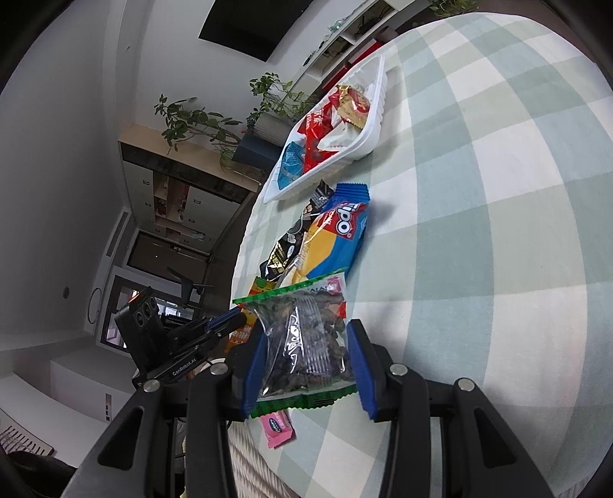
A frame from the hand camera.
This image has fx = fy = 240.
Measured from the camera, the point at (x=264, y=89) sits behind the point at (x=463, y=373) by 65.0 in.
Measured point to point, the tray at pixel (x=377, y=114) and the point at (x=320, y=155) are 4.3 in apart.
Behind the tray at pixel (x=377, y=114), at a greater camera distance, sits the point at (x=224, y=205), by 142.1 in.
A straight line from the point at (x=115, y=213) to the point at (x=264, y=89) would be 161.2 in long.
